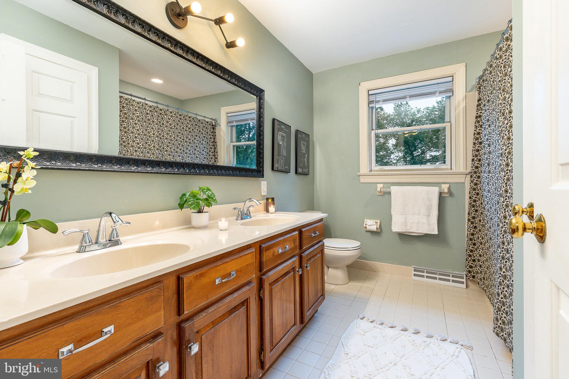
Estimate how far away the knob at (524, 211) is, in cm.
92.7
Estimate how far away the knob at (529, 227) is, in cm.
58.8
